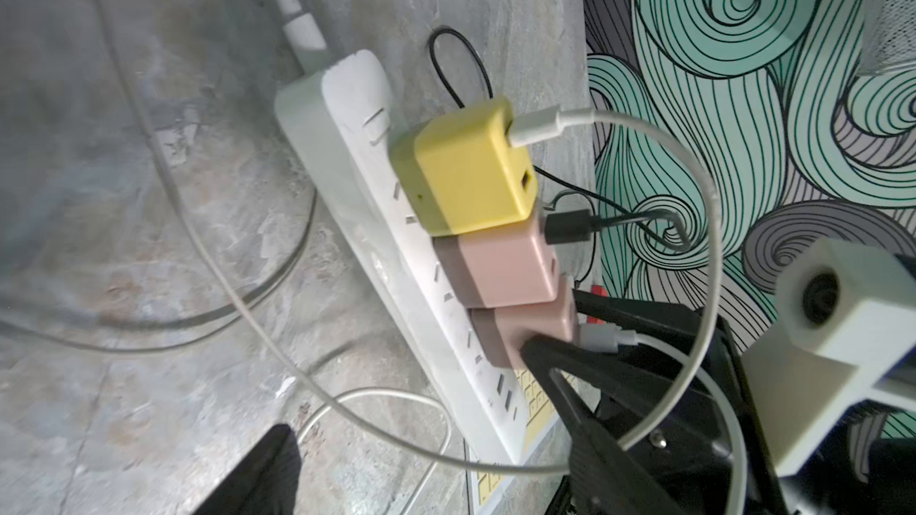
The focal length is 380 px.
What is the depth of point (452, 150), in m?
0.133
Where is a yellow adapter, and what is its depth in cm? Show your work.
Position in the image: (466, 179)
Endpoints: (406, 194), (528, 151)
Apparent size = √((528 − 406)² + (194 − 151)²) = 129 px
True size ≈ 4.9 cm
Distance from the camera = focal length × true size ÷ apparent size = 380 × 4.9 ÷ 129 = 14.4 cm
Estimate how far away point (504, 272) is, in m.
0.159
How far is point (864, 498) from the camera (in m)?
0.173
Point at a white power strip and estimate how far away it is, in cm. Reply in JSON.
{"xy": [333, 110], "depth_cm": 12.9}
